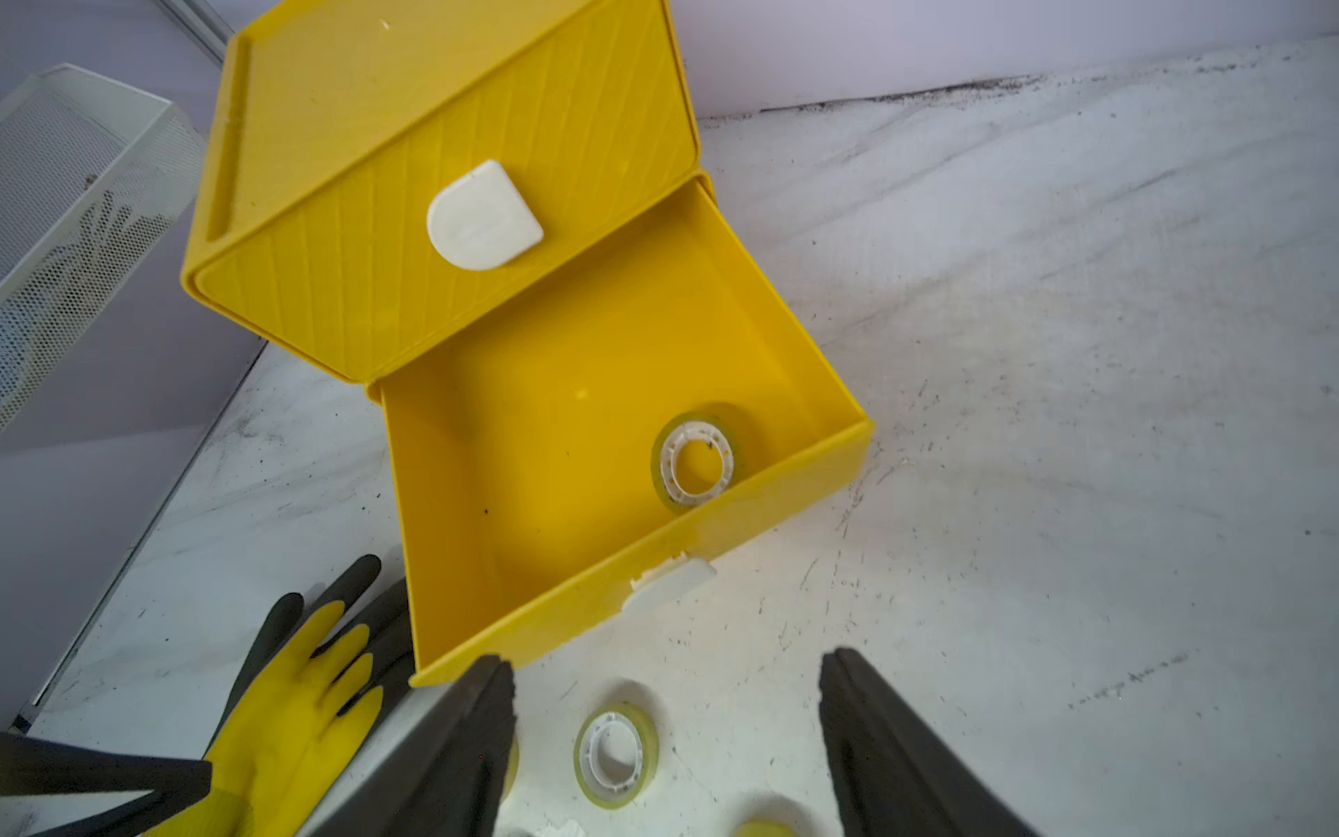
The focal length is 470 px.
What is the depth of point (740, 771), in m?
0.239
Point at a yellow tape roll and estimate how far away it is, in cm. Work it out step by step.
Pixel: (611, 780)
Opposite edges: (574, 755), (657, 755)
Span in pixels = 657 - 574 = 83 px
True span ≈ 4.5 cm
Depth = focal length × true span / span in pixels = 470 × 4.5 / 83 = 25.5 cm
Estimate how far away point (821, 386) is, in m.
0.193
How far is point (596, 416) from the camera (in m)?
0.258
